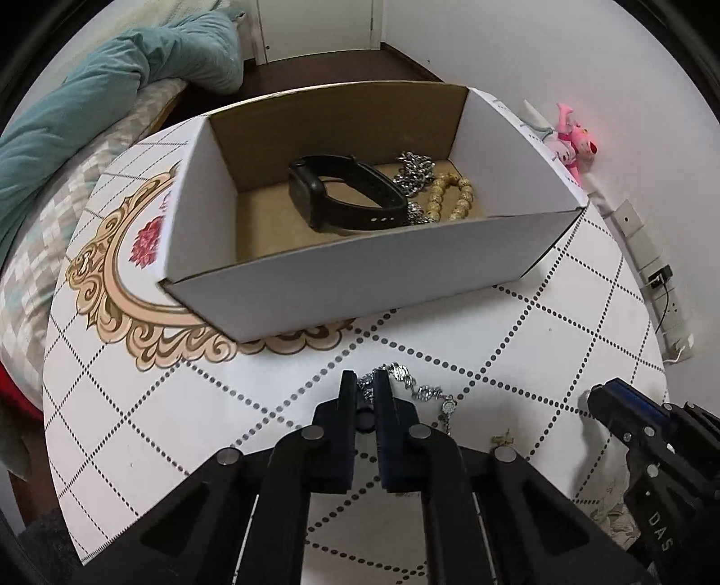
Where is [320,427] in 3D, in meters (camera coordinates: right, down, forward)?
(-0.013, 0.038, 0.080)

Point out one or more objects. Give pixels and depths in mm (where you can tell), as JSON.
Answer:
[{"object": "dotted-diamond counter", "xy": [518, 342], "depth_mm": 141}, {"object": "silver chain necklace", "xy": [421, 390]}]

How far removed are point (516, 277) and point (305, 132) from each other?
0.16 metres

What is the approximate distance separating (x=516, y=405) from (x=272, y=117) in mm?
218

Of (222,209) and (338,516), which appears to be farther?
(222,209)

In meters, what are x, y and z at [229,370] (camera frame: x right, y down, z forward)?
(-0.070, 0.034, 0.131)

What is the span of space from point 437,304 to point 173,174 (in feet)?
0.84

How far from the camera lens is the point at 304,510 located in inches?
2.04

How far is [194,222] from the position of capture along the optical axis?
0.327 ft

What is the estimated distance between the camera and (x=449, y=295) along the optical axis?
150 millimetres

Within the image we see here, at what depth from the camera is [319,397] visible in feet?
0.42

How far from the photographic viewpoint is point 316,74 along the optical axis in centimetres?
117.8

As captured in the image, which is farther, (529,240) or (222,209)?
(222,209)

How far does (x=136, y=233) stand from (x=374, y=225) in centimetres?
19.7

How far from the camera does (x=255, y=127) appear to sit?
13.4 cm

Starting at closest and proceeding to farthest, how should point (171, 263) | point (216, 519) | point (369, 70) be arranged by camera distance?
point (216, 519)
point (171, 263)
point (369, 70)

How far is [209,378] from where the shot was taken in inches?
5.07

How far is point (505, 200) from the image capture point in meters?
0.15
